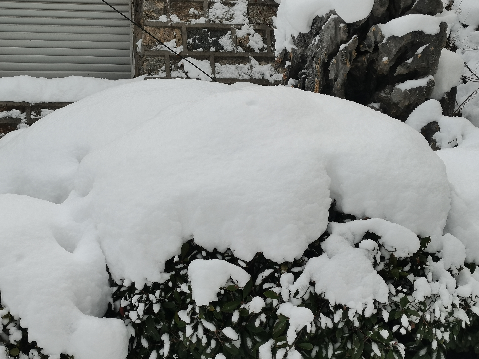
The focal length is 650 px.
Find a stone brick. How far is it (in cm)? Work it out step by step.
Pixel: (205, 39)
Edges: (187, 39), (227, 32)
Apparent size = √((227 - 187)² + (39 - 32)²) = 41 px
Physical size ≈ 29.0 cm
Distance from the camera = focal length · physical size / apparent size = 650 · 29.0 / 41 = 459.8 cm
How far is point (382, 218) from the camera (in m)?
2.17
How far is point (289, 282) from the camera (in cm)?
208.5
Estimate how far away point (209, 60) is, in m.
4.68
